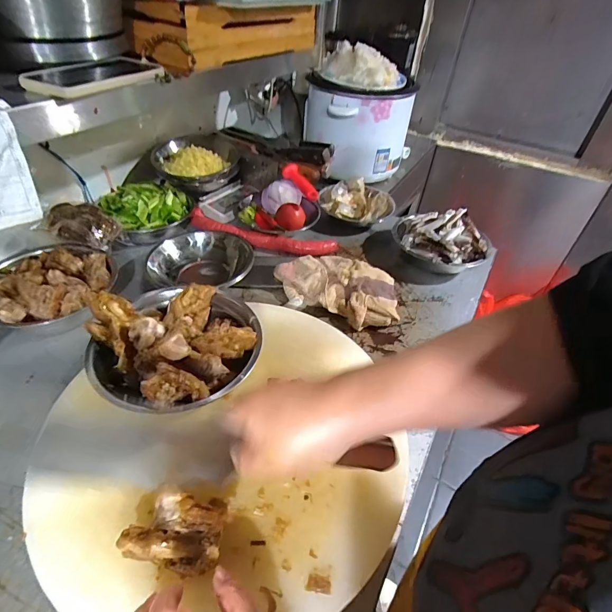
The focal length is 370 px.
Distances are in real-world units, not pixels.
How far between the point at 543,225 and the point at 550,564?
1.771 meters

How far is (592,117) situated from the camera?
116.2 cm

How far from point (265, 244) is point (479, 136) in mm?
1043

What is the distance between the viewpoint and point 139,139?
2.620 feet

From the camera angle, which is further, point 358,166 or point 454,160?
point 454,160

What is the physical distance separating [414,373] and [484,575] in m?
0.120

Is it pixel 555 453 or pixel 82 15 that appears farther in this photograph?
pixel 82 15

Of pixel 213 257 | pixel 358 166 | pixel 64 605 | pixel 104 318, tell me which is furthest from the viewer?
pixel 358 166

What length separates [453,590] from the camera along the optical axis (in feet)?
0.755

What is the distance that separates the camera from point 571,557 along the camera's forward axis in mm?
172

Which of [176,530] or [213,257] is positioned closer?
[176,530]

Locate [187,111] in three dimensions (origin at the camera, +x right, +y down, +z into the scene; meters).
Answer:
(-0.288, -0.474, 0.903)

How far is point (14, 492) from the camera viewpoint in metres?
0.417

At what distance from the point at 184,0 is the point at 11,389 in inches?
23.37

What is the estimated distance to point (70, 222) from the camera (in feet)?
2.127

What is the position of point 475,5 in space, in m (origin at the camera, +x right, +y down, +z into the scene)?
(0.518, -0.917, 1.128)

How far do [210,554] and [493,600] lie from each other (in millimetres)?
226

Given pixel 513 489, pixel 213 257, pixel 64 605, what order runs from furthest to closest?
pixel 213 257, pixel 64 605, pixel 513 489

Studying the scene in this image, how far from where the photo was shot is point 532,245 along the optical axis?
65.24 inches

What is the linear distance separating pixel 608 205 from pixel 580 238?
0.141 m

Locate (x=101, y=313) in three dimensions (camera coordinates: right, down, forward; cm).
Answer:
(-24.4, 0.9, 44.3)

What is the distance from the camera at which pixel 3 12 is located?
436 mm

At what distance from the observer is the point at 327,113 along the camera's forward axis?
2.938 feet
